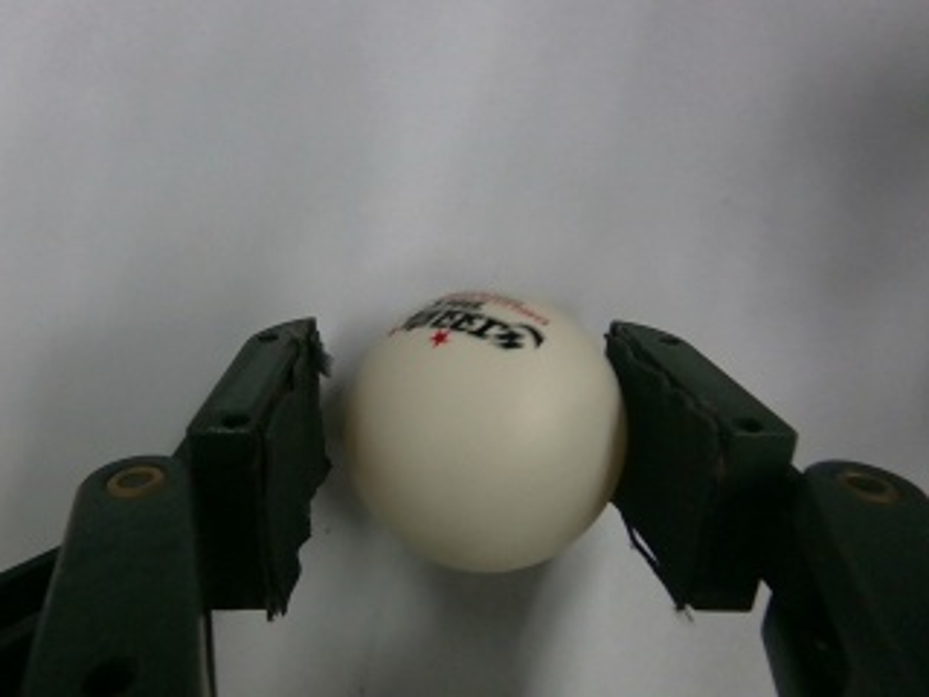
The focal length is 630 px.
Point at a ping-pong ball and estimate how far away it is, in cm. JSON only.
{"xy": [486, 431], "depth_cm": 6.8}
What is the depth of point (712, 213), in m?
0.124
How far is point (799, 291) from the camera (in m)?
0.122
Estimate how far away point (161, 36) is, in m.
0.121
